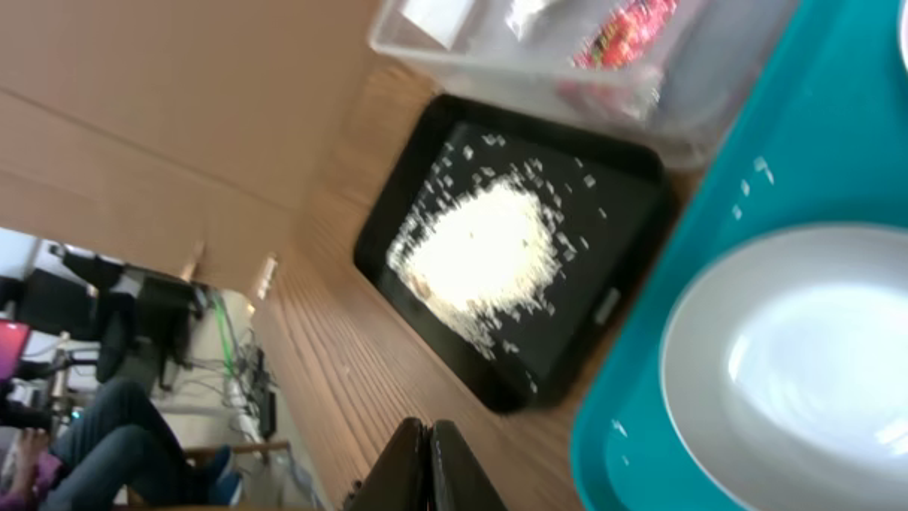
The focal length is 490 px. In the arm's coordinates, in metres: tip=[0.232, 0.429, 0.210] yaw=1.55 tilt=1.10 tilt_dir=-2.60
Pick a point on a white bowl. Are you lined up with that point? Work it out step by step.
White bowl: at (783, 371)
Where the gripper would land if it went straight down: (717, 467)
Error right in the image ≈ 0.025 m
Error up in the image ≈ 0.043 m
Image right, in the arm's axes = (cos(yaw), sin(yaw)) = (cos(1.55), sin(1.55)) = (0.021, 1.000)
Image up, in the arm's axes = (-sin(yaw), cos(yaw)) = (-1.000, 0.021)
Move = error right × image right + error up × image up = 0.025 × (0.021, 1.000) + 0.043 × (-1.000, 0.021) = (-0.042, 0.026) m
Target = tip + move = (0.232, 0.429) + (-0.042, 0.026) = (0.190, 0.455) m
Length of the move = √((-0.042)² + 0.026²) = 0.049 m
Lined up (within 0.02 m)? 0.049 ≥ 0.02, so no
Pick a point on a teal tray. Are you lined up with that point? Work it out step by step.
Teal tray: at (810, 166)
Where the gripper would land if it went straight down: (717, 467)
Error right in the image ≈ 0.062 m
Error up in the image ≈ 0.143 m
Image right, in the arm's axes = (cos(yaw), sin(yaw)) = (cos(1.55), sin(1.55)) = (0.021, 1.000)
Image up, in the arm's axes = (-sin(yaw), cos(yaw)) = (-1.000, 0.021)
Move = error right × image right + error up × image up = 0.062 × (0.021, 1.000) + 0.143 × (-1.000, 0.021) = (-0.142, 0.065) m
Target = tip + move = (0.232, 0.429) + (-0.142, 0.065) = (0.090, 0.494) m
Length of the move = √((-0.142)² + 0.065²) = 0.156 m
Lined up (within 0.02 m)? 0.156 ≥ 0.02, so no
